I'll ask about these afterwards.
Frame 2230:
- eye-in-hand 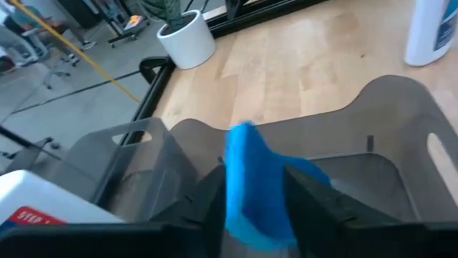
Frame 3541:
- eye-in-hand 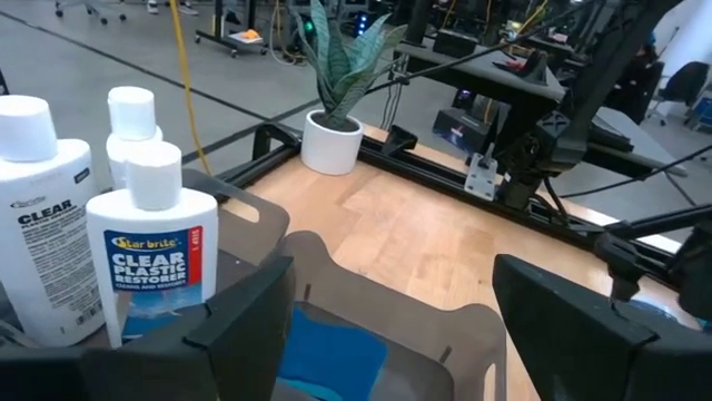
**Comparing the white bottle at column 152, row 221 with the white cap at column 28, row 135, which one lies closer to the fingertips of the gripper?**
white bottle

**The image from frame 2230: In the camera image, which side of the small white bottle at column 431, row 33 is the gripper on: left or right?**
left

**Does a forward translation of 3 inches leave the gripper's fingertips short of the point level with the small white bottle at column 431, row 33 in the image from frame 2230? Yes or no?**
Yes

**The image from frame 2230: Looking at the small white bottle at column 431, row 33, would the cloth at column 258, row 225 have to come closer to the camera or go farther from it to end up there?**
farther

